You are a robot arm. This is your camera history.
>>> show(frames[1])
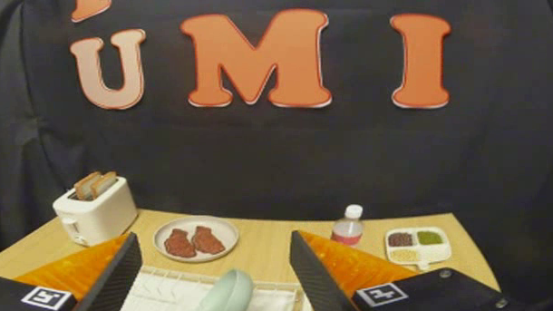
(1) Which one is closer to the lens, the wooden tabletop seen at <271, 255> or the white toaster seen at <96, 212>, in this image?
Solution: The white toaster, it seems.
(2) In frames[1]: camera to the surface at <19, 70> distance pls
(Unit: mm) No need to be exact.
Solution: About 686 mm from the camera.
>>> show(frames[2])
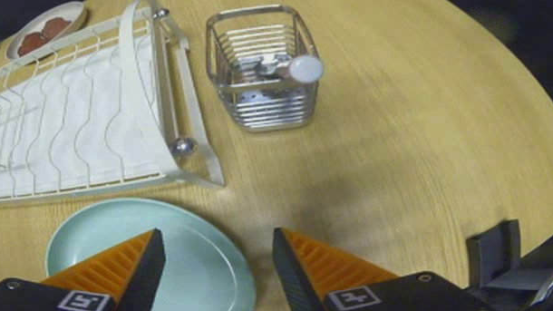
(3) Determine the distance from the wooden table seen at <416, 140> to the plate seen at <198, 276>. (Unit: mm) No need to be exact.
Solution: 239 mm or so.
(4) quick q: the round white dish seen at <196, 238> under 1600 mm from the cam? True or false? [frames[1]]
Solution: true
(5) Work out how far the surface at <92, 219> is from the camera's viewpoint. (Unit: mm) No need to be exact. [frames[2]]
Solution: Maybe 236 mm.
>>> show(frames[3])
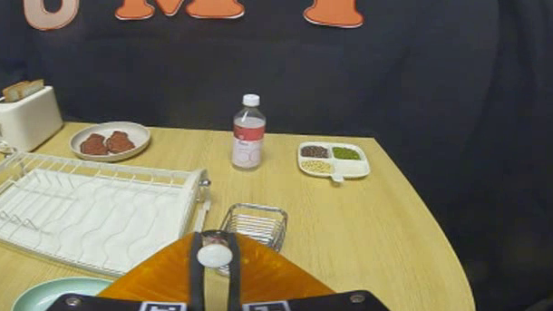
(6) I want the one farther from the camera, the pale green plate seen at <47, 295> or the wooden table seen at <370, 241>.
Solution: The wooden table is farther.
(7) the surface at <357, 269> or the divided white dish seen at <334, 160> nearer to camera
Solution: The nearer one is the surface at <357, 269>.
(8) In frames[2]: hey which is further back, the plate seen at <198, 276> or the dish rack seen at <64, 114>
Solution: The dish rack is the farther one.
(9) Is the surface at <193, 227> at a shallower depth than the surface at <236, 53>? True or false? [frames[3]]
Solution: true
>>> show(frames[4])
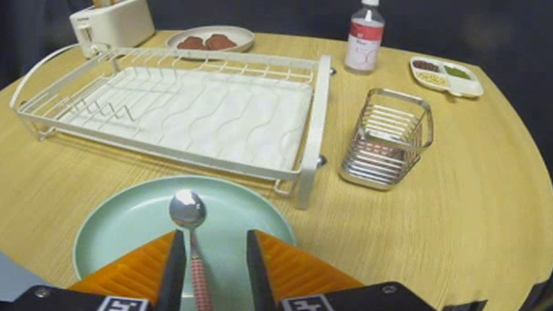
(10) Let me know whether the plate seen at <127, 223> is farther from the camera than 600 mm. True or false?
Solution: false
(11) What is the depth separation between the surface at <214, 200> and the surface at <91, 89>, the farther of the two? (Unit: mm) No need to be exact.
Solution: About 155 mm.
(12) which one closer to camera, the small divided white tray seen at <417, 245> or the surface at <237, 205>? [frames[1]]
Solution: Looks like the small divided white tray seen at <417, 245>.
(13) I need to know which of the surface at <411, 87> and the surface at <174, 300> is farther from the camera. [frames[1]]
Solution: The surface at <411, 87> is deeper.
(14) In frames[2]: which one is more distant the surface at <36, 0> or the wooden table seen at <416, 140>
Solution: The surface at <36, 0>, it's more distant.
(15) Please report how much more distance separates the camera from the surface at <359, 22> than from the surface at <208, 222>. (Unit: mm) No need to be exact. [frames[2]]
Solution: Something like 106 mm.
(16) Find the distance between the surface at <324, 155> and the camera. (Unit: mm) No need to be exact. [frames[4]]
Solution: That's 374 mm.
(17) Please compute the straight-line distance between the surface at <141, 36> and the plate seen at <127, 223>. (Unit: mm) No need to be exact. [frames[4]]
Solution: Roughly 590 mm in a straight line.
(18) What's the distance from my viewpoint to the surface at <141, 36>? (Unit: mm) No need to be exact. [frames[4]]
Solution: Estimated at 633 mm.
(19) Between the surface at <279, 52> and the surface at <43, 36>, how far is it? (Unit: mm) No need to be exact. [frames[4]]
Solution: Approximately 886 mm.
